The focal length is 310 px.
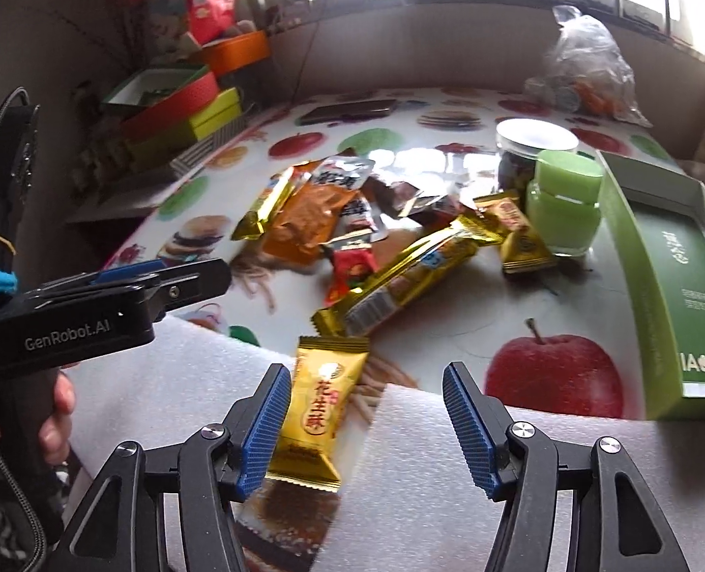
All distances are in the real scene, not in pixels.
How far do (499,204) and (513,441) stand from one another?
181mm

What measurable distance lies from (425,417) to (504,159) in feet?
0.672

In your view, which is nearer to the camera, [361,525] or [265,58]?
[361,525]

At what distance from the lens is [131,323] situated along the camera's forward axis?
81mm

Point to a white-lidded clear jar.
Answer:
(533, 145)

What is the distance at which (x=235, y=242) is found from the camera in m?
0.275

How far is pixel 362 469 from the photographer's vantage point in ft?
0.409

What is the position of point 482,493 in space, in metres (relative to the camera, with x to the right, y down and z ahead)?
(0.054, 0.087, 0.103)

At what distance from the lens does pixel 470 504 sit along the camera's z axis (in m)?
0.101

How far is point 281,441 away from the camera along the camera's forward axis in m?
0.125

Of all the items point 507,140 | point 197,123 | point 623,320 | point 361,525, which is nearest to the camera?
point 361,525

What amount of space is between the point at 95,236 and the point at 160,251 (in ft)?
1.766

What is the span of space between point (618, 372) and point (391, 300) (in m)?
0.139

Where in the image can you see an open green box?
(691, 267)

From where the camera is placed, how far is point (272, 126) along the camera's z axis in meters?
0.519

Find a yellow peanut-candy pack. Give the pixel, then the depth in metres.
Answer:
[321,407], 0.131 metres

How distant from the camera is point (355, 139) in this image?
0.383 metres

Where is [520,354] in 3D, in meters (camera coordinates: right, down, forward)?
(0.090, 0.037, 0.148)

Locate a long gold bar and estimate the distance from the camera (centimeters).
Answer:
(406, 277), 17.1 centimeters

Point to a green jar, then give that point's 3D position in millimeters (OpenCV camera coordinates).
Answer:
[564, 206], at (130, -49, 157)

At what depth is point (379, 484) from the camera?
0.385ft

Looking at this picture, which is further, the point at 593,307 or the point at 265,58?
the point at 265,58
